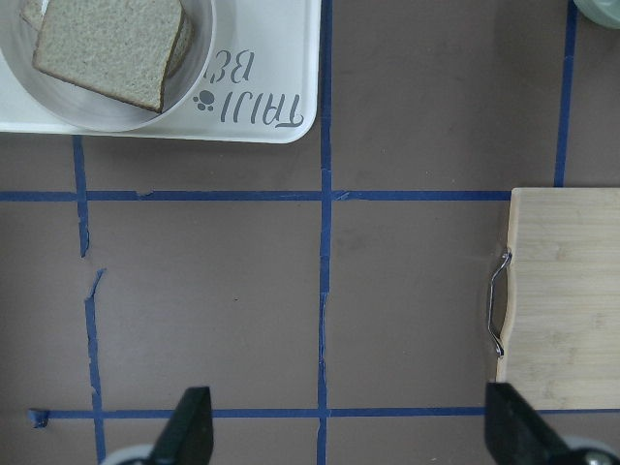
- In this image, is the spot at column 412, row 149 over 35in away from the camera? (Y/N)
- N
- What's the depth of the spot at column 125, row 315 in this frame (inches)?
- 18.4in
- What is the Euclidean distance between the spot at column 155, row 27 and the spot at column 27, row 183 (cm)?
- 20.2cm
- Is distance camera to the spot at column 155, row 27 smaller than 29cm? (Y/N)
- N
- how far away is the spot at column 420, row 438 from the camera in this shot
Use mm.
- 501mm
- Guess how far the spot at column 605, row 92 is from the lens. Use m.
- 0.444m
